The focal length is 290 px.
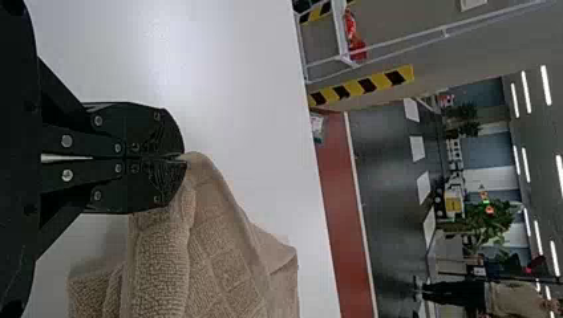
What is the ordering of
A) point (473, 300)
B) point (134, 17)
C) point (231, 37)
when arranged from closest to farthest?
point (134, 17) → point (231, 37) → point (473, 300)

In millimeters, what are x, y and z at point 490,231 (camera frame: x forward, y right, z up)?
(7116, 5225, -1841)

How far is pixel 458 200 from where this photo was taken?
7.40 meters

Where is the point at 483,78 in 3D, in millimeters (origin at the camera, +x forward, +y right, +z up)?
(2169, 1542, 604)

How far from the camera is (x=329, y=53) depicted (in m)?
2.11

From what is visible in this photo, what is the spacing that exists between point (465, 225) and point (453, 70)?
22.754 ft

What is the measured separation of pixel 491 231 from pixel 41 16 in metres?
8.99

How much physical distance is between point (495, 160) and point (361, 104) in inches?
440.60

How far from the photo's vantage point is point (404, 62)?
5.992 feet

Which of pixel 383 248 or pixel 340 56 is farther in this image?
pixel 383 248

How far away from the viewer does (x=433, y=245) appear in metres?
6.58

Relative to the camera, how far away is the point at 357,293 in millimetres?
2630

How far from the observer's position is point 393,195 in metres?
4.26

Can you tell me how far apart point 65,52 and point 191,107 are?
0.12m

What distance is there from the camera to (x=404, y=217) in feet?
15.32

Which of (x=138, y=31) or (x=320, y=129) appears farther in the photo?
(x=320, y=129)

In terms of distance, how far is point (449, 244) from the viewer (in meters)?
7.72
